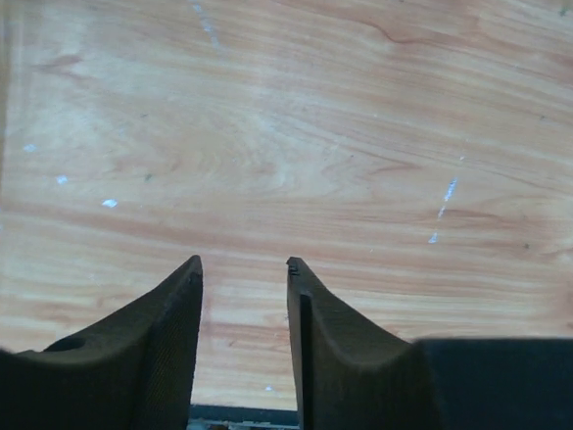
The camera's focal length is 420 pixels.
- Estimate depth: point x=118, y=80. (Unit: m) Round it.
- The depth of point x=118, y=80 is 0.20 m.
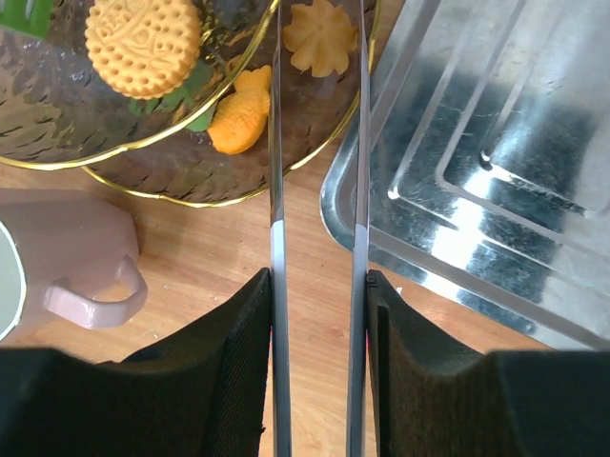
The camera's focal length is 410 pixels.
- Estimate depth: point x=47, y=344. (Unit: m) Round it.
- The depth of point x=47, y=344 is 0.35 m.
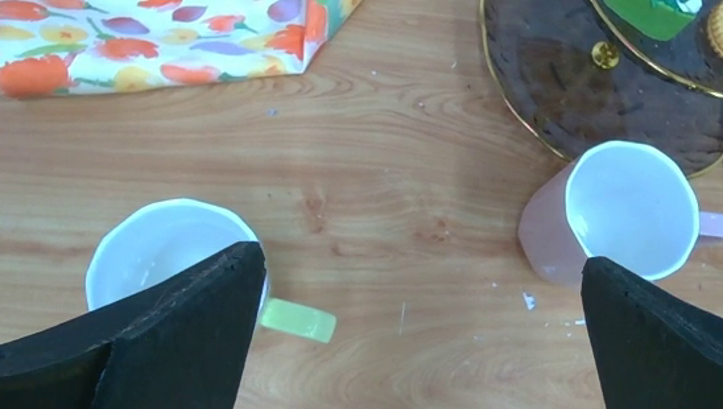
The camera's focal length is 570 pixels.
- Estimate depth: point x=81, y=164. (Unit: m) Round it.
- The depth of point x=81, y=164 is 0.41 m.
